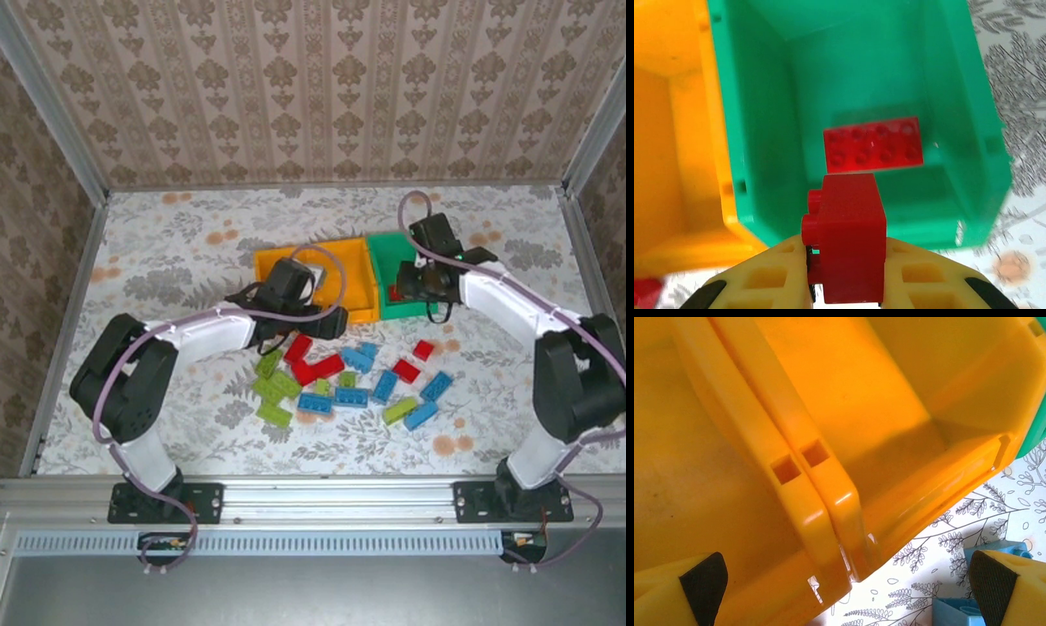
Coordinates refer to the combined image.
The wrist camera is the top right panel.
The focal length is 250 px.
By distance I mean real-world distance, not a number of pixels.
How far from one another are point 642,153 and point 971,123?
9.09 inches

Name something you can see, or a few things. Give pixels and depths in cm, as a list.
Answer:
- small red lego (850, 248): 7.1 cm
- green container (756, 128): 13.4 cm
- flat red lego (872, 145): 16.5 cm

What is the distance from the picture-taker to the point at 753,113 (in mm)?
133

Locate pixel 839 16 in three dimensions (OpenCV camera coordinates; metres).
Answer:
(-0.002, -0.104, 0.188)

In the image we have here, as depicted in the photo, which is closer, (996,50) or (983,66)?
(983,66)

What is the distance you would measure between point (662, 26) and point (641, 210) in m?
0.14

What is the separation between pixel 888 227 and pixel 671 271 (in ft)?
0.53

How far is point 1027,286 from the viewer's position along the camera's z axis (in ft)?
0.53

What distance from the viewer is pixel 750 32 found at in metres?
0.14

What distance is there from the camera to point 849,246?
7.1 cm

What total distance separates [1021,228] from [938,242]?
0.07m

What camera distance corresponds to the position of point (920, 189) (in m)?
0.18

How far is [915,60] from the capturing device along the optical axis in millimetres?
180

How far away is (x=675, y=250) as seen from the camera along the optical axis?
17.9 centimetres

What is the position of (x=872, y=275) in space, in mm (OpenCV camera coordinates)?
(8, 31, 64)

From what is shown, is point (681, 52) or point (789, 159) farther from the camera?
point (681, 52)

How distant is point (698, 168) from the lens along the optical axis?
220mm

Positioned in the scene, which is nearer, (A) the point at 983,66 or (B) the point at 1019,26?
(A) the point at 983,66
